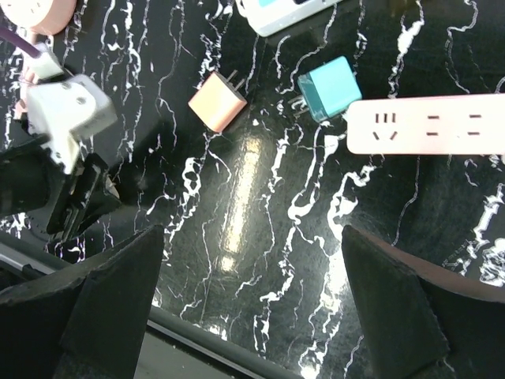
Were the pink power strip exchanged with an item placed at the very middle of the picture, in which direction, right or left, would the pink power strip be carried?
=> left
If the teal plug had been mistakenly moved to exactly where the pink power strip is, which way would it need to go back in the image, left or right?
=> left
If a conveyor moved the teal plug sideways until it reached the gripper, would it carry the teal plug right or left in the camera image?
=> left
